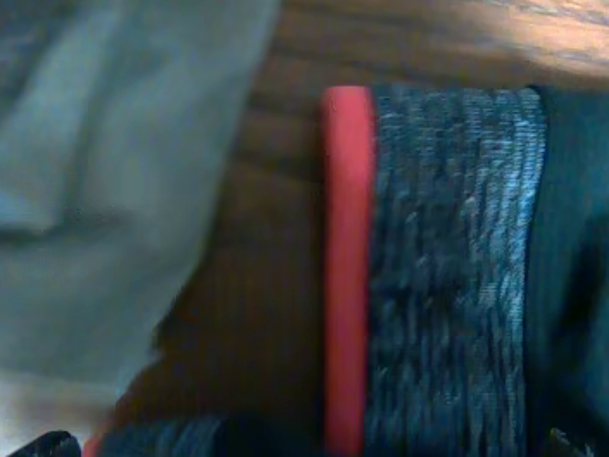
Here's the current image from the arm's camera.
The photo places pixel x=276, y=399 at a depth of 13 cm.
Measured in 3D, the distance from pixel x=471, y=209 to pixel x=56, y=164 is 8 cm.
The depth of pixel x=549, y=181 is 12 cm.
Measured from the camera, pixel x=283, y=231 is 13 cm away.
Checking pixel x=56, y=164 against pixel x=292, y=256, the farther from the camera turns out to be pixel x=292, y=256.
